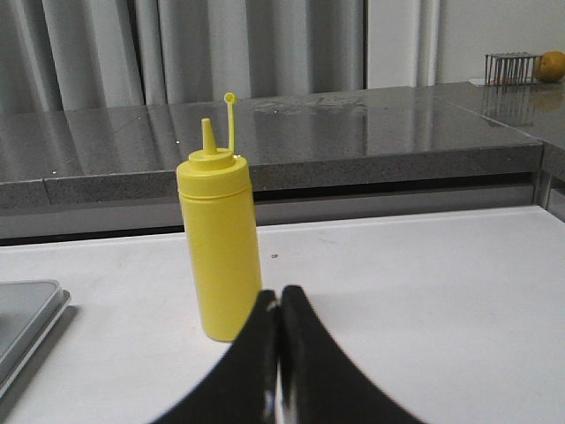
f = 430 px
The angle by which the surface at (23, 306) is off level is 2°.
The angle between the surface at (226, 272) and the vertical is 0°.
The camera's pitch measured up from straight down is 67°.
